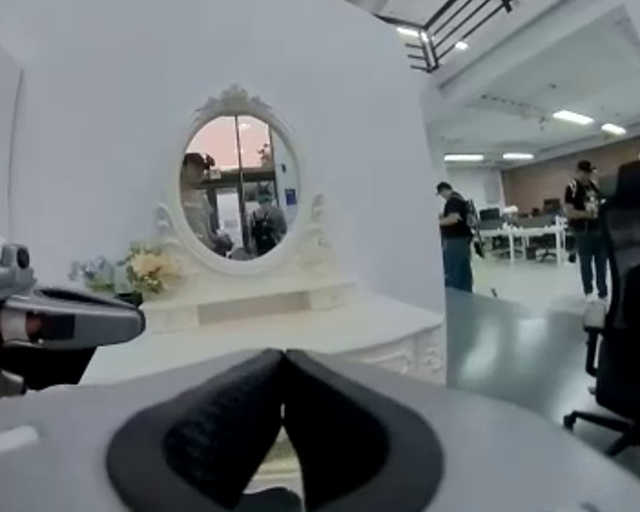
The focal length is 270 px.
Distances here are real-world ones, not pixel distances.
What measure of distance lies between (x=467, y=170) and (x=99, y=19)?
644.6cm

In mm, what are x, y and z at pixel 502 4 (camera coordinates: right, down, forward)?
(2156, -2647, 2042)

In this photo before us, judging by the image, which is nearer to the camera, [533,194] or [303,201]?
[303,201]

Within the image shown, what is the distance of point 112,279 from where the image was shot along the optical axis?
79.3 centimetres

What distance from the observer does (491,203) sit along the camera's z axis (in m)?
5.760

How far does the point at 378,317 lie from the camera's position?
0.873 meters

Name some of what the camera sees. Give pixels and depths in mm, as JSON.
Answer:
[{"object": "table", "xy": [338, 327], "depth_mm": 831}]

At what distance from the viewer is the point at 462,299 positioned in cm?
323.2

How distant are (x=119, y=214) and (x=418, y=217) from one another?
51.31 inches

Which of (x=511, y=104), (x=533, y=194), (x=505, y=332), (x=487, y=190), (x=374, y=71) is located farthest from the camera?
(x=487, y=190)

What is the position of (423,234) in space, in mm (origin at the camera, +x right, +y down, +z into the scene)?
(506, -98, 1318)

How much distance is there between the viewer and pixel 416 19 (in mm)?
3767

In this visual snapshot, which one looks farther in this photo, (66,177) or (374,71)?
(374,71)

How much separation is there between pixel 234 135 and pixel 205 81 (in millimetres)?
274

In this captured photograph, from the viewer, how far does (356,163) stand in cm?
116.8

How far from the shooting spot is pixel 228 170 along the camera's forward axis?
1010 mm

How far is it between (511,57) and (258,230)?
3184 mm

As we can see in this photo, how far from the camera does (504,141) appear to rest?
16.148ft
